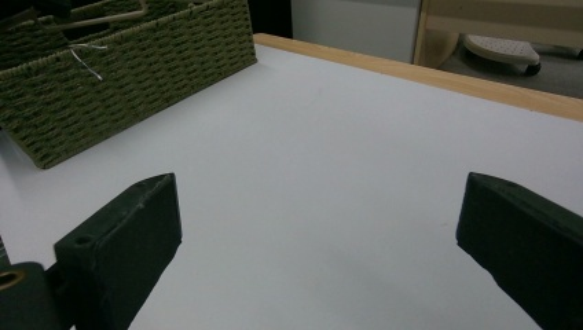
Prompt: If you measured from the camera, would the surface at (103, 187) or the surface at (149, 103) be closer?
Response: surface at (103, 187)

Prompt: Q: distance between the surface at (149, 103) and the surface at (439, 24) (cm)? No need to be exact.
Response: 136

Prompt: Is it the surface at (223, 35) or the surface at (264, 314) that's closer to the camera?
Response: surface at (264, 314)

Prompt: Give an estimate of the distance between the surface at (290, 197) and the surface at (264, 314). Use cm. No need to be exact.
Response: 11

